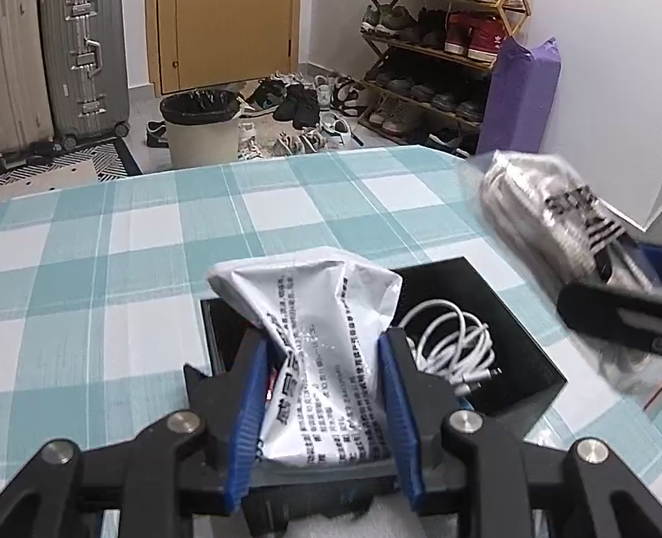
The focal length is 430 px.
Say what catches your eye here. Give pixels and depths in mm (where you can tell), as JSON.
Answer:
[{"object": "black box", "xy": [496, 324], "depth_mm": 256}, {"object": "coiled white cable", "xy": [451, 342]}, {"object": "white printed plastic pouch", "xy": [312, 324], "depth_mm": 127}]

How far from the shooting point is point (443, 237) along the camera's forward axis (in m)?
0.439

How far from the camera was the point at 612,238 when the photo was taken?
13.4 centimetres

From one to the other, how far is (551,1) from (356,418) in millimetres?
1603

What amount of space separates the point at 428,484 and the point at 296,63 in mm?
2786

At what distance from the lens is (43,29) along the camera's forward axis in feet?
3.935

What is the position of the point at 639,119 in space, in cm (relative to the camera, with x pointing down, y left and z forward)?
(-46.4, -102.0, 107.0)

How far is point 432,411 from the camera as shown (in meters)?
0.088

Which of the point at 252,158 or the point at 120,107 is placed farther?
the point at 120,107

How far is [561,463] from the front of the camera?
73mm

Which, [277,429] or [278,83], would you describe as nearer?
[277,429]

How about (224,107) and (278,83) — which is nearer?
(224,107)

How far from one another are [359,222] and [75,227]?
0.309 m

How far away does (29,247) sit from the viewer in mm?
366

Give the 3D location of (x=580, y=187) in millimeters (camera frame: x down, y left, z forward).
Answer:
(-31, -100, 148)

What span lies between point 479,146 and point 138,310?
1308 mm

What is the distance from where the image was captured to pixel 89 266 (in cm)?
35.6

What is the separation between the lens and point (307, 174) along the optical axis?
52.6 centimetres
